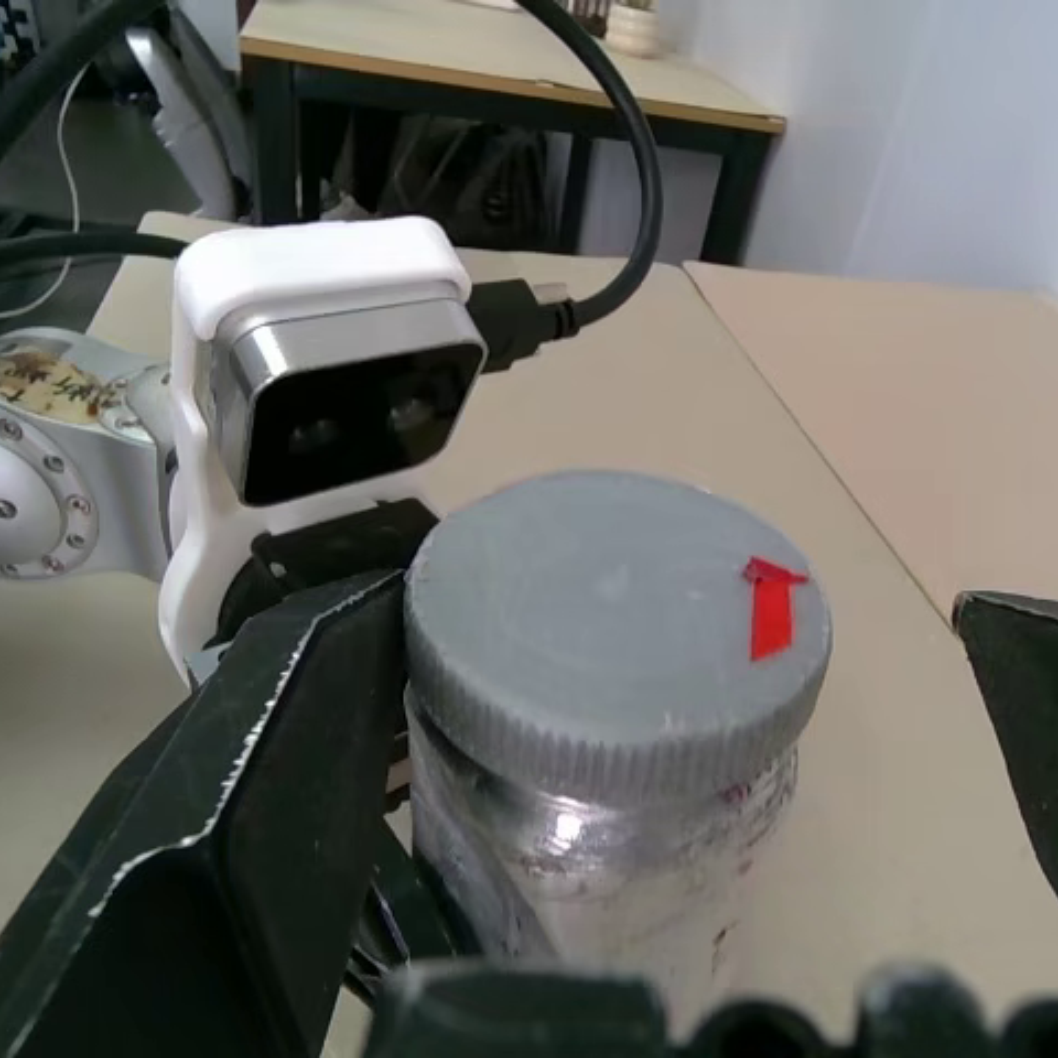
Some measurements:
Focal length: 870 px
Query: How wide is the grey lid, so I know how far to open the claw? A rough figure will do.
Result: 4 cm.
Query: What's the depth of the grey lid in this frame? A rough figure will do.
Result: 9 cm.
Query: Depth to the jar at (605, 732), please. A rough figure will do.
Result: 8 cm.
